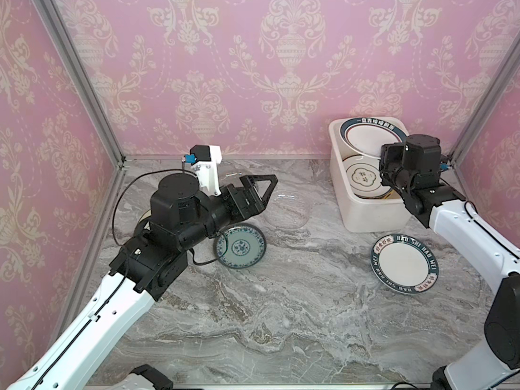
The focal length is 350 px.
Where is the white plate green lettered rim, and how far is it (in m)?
(404, 263), 0.988 m
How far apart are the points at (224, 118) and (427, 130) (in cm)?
68.6
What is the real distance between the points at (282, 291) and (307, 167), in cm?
46.2
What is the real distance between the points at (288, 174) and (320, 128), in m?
0.189
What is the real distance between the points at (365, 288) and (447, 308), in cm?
20.6
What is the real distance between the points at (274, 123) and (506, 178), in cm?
71.3
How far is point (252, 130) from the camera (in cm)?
118.5
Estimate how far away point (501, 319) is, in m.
0.477
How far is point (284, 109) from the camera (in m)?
1.121
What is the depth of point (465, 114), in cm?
113.7
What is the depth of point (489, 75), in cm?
102.8
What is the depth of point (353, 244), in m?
1.020
